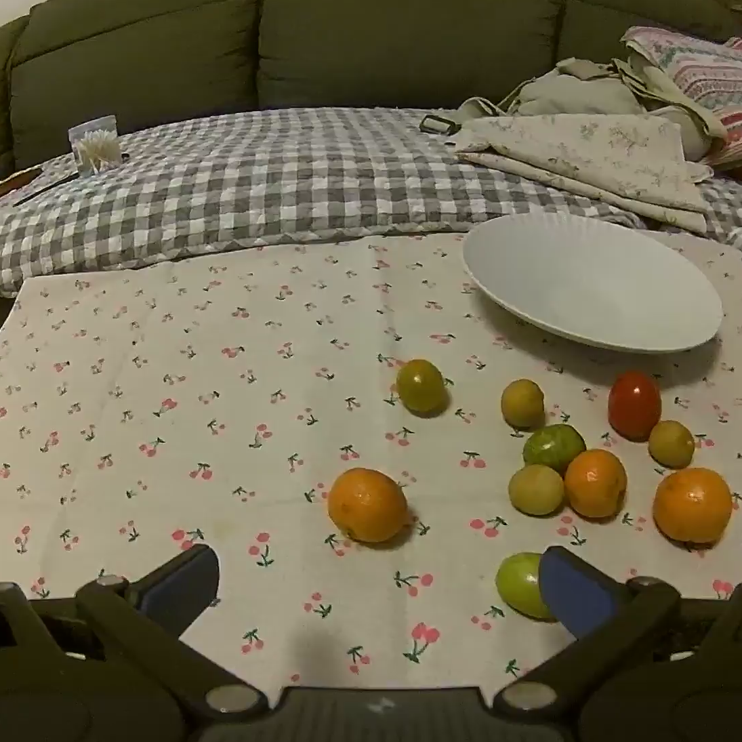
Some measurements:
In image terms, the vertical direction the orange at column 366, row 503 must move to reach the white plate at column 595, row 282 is up.
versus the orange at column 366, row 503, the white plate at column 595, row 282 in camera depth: farther
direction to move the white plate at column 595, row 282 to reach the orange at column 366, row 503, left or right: left
